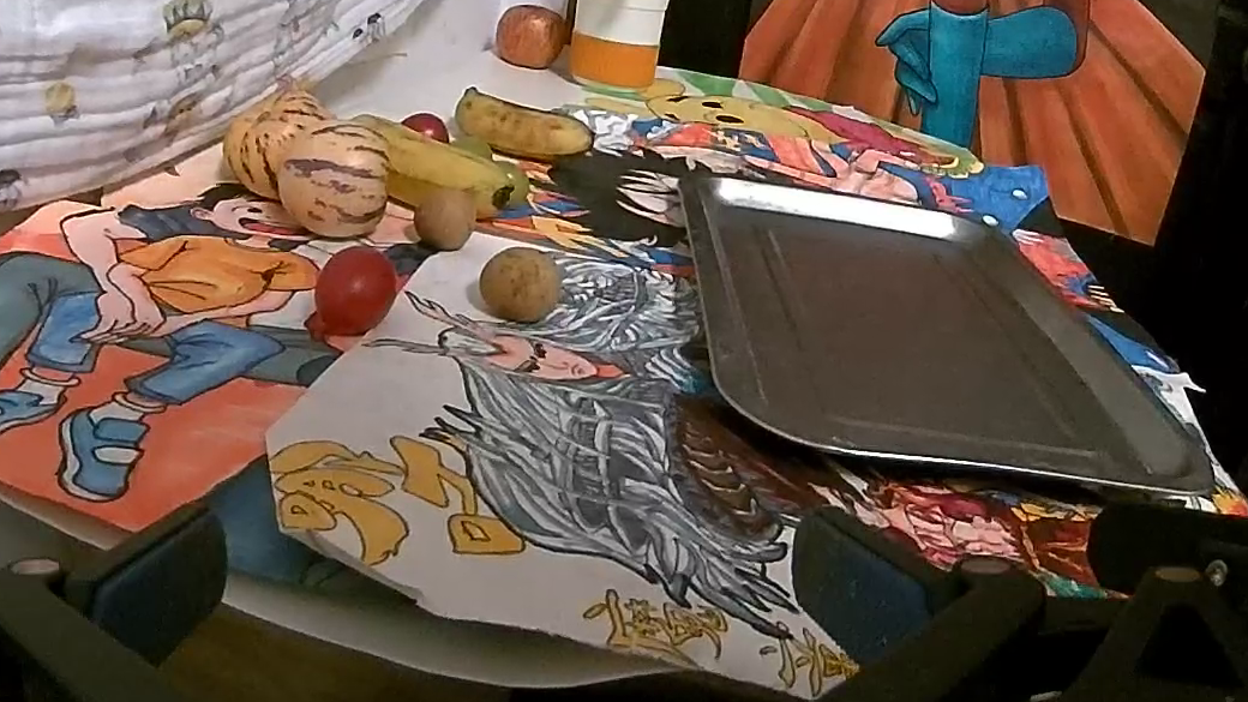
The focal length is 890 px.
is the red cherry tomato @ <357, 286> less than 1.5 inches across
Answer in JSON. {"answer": true}
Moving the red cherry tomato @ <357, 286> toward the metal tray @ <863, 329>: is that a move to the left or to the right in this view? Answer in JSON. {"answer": "right"}
